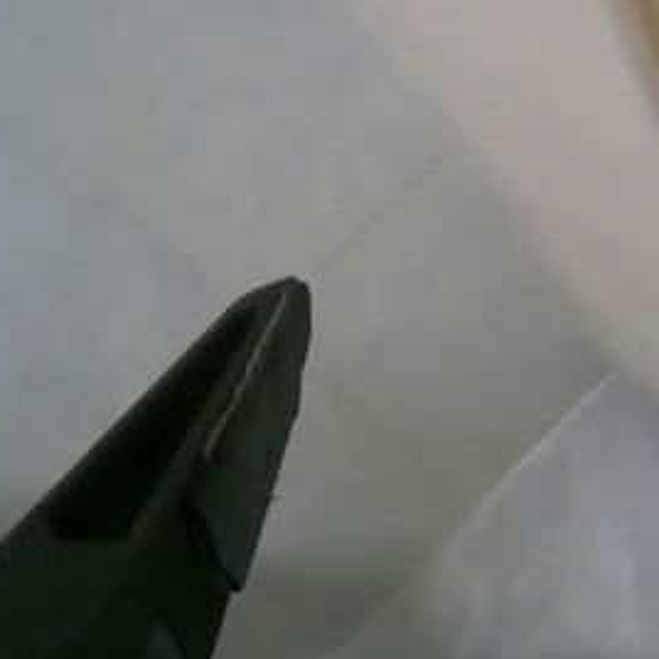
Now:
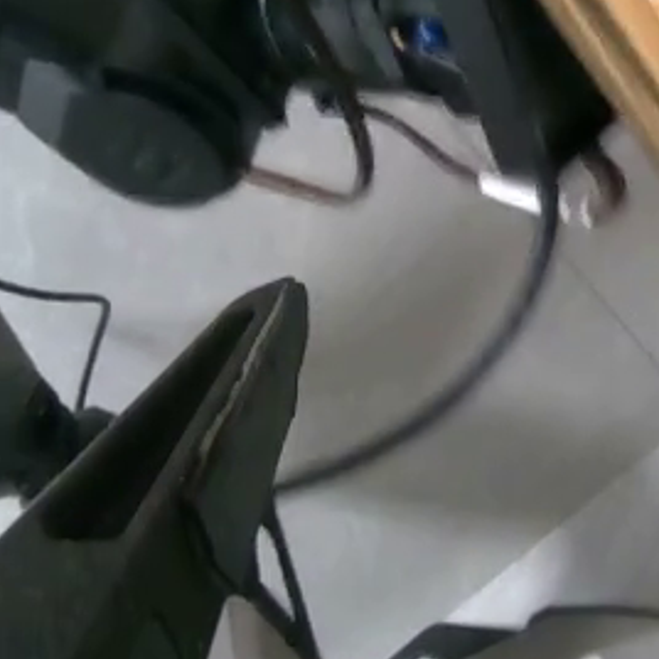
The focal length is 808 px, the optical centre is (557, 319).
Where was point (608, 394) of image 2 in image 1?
[386, 516]
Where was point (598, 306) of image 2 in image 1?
[365, 437]
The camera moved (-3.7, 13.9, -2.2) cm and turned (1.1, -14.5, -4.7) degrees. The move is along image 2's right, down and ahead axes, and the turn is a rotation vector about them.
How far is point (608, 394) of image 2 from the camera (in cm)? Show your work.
In image 1: (386, 516)
Lens distortion: small
With the camera's turn undone = (386, 516) rotated by (-1.1, 14.5, 4.7) degrees = (577, 522)
Parallax in y = 522 - 394 = 128 px
Pixels from centre = 522 - 319 = 203 px
Depth = (focal length × move down - pixels from centre × move ahead) / parallax = (808 × 13.9 - 203 × (-2.2)) / 128 = (11231.2 - (-446.6)) / 128 = 11677.8 / 128 = 91.2 cm
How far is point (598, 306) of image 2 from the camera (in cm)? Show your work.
In image 1: (365, 437)
Lens distortion: small
With the camera's turn undone = (365, 437) rotated by (-1.1, 14.5, 4.7) degrees = (563, 442)
Parallax in y = 442 - 306 = 136 px
Pixels from centre = 442 - 319 = 123 px
Depth = (focal length × move down - pixels from centre × move ahead) / parallax = (808 × 13.9 - 123 × (-2.2)) / 136 = (11231.2 - (-270.6)) / 136 = 11501.8 / 136 = 84.6 cm
